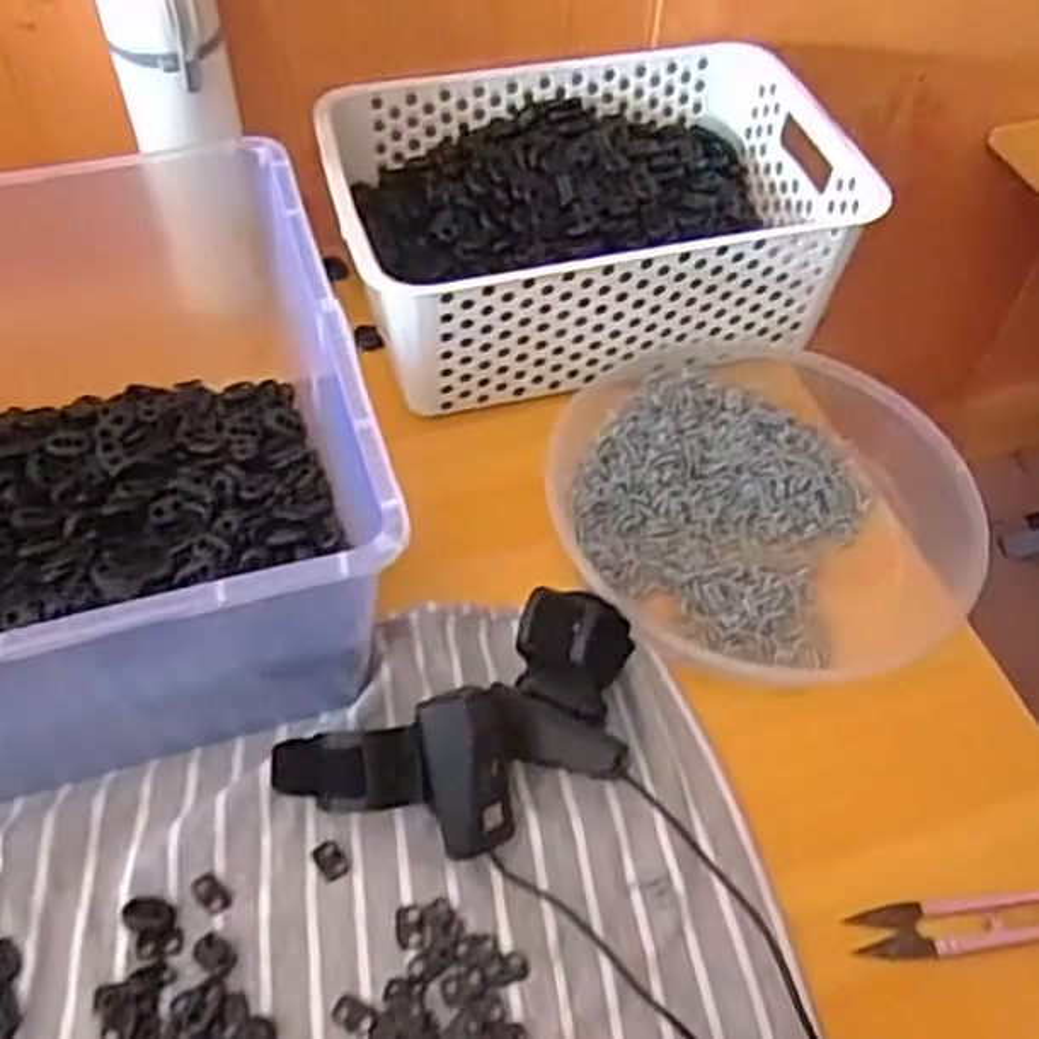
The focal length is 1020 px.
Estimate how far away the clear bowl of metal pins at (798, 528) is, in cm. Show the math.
Endpoints: (548, 514), (986, 514)
True size ≈ 24.4 cm
Apparent size = 986 - 548 = 438 px
Depth = focal length * true size / apparent size = 1020 * 24.4 / 438 = 56.8 cm
